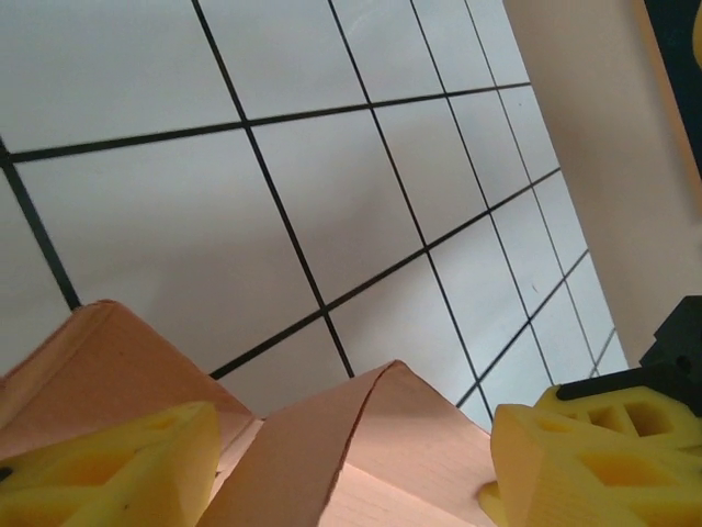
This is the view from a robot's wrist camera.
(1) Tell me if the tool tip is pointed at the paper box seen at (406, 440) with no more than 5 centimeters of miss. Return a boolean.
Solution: true
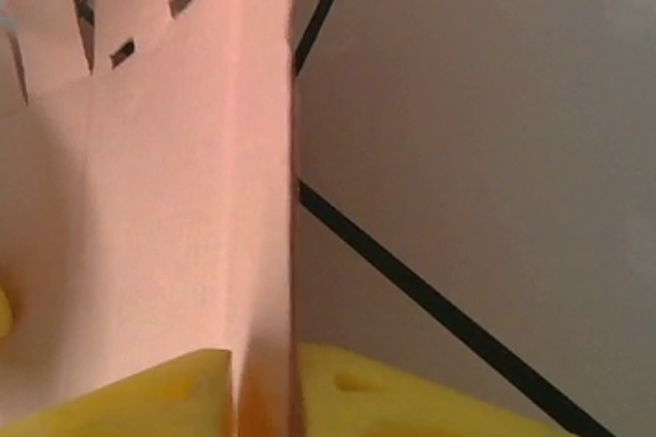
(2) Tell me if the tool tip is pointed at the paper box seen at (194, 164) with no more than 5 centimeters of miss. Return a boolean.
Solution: true
